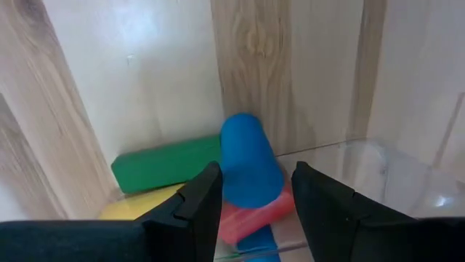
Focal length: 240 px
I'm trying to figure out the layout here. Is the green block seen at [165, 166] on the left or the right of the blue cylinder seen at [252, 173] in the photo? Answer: left
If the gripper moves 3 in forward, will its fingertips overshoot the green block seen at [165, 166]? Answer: Yep
